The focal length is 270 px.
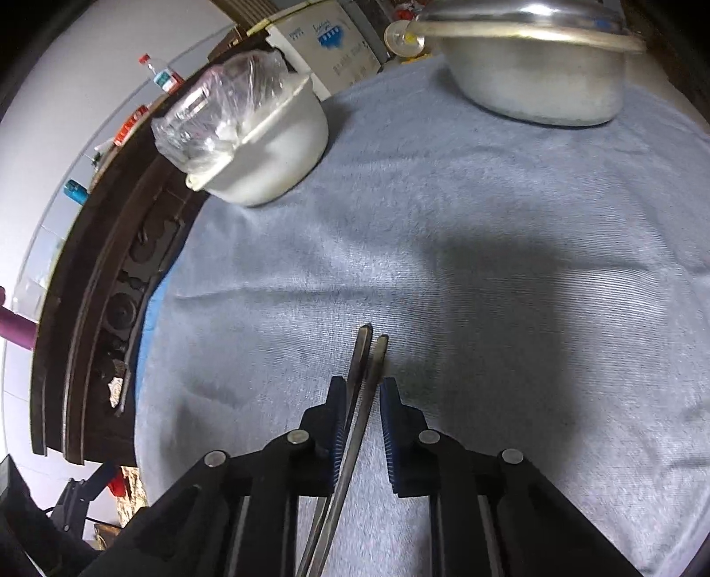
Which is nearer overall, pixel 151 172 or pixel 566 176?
pixel 566 176

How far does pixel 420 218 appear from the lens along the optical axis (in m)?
0.168

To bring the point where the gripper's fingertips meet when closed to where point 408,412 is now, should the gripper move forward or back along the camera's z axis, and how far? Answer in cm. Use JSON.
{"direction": "back", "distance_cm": 3.4}

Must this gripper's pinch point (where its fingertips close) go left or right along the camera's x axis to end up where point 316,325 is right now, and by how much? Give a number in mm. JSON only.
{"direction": "left", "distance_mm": 29}

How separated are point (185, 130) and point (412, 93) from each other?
0.246 meters

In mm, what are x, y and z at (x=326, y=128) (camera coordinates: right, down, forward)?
(-37, -202, 247)

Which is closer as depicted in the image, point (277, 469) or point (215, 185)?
point (277, 469)

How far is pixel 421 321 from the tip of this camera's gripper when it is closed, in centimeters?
4.8

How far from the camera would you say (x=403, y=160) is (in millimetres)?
196

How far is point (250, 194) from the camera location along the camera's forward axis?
0.246 m

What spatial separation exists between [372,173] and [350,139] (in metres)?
0.080

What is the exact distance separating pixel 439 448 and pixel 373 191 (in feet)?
0.603

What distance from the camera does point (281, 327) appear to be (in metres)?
0.192

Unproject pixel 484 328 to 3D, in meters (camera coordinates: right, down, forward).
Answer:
(0.062, 0.008, 0.126)

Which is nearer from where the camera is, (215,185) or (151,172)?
(215,185)

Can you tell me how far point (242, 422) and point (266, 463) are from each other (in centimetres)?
13.6

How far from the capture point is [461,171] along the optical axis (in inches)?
6.51

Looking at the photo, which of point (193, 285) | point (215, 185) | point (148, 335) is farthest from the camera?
point (148, 335)

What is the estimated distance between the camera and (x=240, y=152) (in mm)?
185

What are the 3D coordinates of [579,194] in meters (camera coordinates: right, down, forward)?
(0.138, -0.074, 0.117)

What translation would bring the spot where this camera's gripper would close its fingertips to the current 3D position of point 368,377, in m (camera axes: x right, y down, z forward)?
(0.003, -0.001, 0.017)

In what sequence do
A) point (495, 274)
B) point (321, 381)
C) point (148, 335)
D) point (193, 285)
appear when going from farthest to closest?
point (148, 335) → point (193, 285) → point (321, 381) → point (495, 274)

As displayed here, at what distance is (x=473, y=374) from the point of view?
12.1cm

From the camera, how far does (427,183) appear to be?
17.5 cm

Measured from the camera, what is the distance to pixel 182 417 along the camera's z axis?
222mm

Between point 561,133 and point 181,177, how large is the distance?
1.735 feet

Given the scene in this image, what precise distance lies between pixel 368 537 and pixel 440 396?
90 mm
